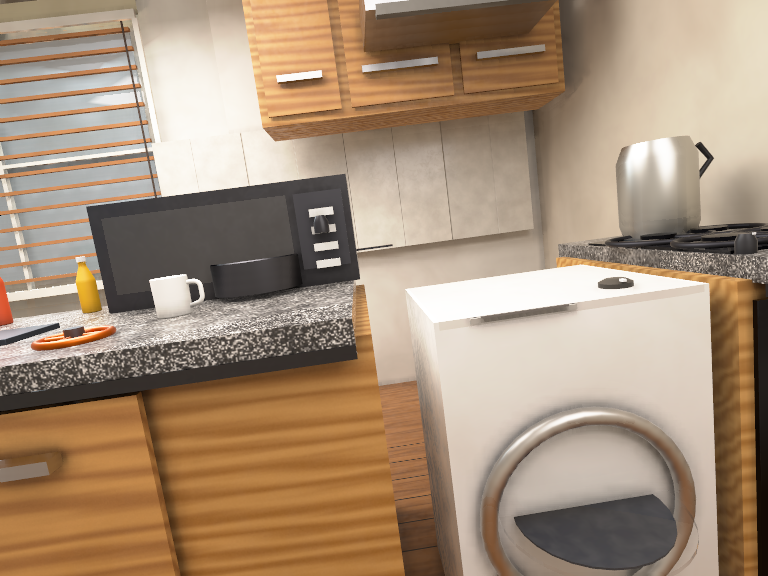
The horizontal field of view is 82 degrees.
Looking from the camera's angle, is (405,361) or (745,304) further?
(405,361)

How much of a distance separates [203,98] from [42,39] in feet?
2.912

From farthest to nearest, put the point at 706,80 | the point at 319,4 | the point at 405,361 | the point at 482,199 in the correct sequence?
the point at 405,361 → the point at 482,199 → the point at 319,4 → the point at 706,80

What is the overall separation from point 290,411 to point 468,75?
190.8 centimetres

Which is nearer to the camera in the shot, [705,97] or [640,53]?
[705,97]

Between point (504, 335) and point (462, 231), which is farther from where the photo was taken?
point (462, 231)

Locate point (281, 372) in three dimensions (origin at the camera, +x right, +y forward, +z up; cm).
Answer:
(-19.0, 81.8, -15.6)

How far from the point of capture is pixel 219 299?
1317 mm

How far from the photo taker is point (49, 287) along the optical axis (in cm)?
268.8

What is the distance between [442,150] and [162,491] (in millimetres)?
2392

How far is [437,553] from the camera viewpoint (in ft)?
4.663

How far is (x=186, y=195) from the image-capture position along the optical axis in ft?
4.153

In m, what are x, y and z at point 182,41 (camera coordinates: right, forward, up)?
(-1.210, 2.656, 1.481)

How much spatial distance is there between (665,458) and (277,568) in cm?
80.0

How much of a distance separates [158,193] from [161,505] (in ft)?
7.479

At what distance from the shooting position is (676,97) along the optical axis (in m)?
1.612

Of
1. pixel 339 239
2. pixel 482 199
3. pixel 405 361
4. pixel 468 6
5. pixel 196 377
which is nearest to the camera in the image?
pixel 196 377

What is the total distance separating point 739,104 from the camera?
53.63 inches

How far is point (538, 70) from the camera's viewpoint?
2.155m

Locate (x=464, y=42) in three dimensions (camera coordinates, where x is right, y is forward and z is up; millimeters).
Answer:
(385, 2118, 1176)

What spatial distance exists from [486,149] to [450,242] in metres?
0.616

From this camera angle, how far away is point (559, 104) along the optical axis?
2474mm

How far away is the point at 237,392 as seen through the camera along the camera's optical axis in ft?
2.682
